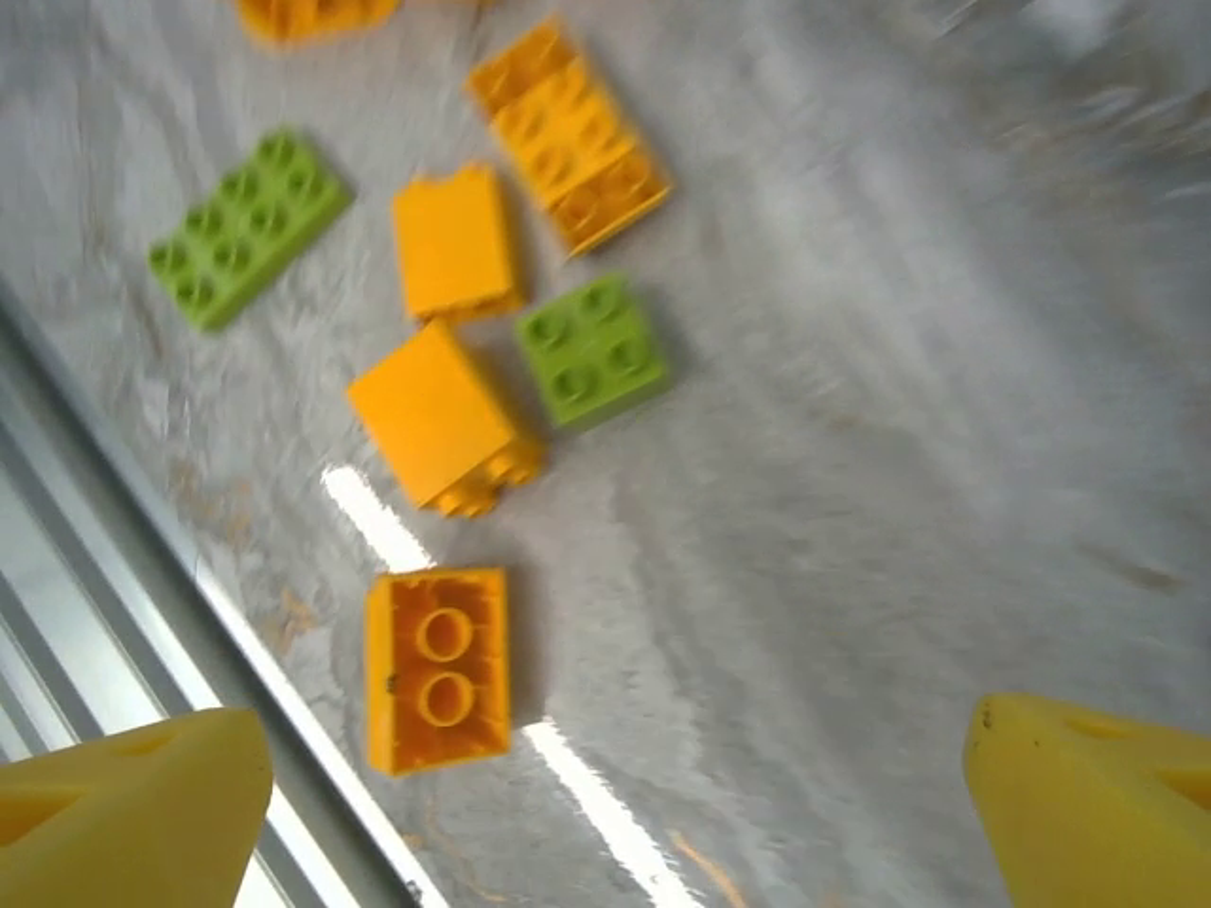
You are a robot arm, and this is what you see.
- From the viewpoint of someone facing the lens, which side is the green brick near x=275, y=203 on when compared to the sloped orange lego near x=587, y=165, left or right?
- Right
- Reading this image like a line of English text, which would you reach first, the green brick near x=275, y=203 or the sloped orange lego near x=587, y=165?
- The green brick
